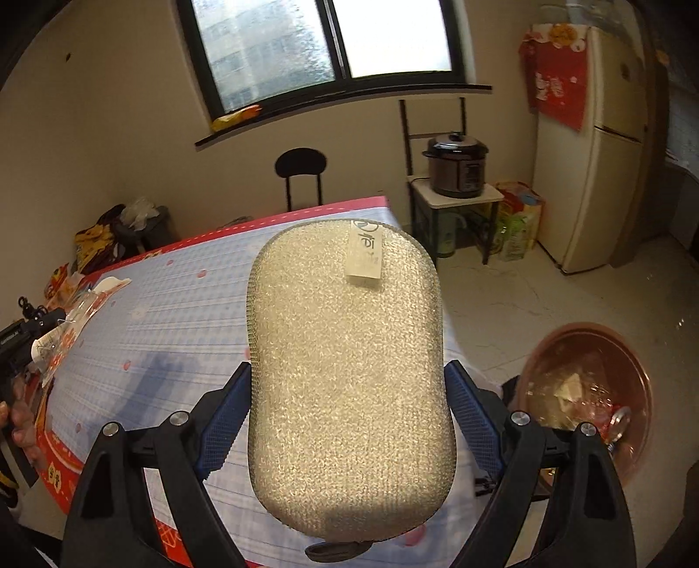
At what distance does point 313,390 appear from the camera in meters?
0.092

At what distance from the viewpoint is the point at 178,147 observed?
107.4 cm

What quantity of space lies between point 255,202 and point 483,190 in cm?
119.2

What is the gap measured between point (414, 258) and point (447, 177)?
1.098 metres

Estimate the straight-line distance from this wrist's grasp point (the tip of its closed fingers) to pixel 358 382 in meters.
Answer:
0.036

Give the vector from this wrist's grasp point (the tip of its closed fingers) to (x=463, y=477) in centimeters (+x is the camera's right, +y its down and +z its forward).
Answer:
(9.7, 12.3, 4.3)

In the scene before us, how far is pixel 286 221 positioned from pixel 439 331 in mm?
536

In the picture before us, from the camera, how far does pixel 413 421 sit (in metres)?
0.091

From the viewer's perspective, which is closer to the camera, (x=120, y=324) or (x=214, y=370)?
(x=214, y=370)

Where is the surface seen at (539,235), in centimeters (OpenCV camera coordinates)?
(119.2, -34.0, 133.8)

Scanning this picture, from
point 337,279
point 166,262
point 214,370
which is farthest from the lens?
point 166,262

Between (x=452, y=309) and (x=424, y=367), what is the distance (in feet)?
3.948

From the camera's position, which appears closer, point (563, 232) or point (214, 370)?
point (214, 370)

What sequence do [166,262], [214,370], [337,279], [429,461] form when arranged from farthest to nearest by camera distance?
[166,262] > [214,370] > [337,279] > [429,461]

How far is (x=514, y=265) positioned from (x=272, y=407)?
1574 millimetres

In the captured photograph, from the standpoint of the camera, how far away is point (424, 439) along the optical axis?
88mm

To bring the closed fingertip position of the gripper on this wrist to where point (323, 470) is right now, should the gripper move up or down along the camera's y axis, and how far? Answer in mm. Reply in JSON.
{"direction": "down", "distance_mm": 28}

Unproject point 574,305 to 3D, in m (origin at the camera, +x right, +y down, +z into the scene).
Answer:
(1.184, 0.082, 1.032)

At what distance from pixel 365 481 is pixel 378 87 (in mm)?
1532

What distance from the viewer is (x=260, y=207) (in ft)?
4.576

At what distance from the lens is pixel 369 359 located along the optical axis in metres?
0.098

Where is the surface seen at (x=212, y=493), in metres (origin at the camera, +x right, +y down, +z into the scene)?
(-0.153, 0.230, 0.208)

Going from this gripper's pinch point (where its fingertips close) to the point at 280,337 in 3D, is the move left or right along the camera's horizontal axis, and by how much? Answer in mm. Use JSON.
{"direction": "left", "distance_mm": 28}

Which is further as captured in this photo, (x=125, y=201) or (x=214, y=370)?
(x=125, y=201)

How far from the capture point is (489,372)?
948 millimetres

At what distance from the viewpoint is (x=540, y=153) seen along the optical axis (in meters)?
1.093

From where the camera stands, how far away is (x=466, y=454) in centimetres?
18.7
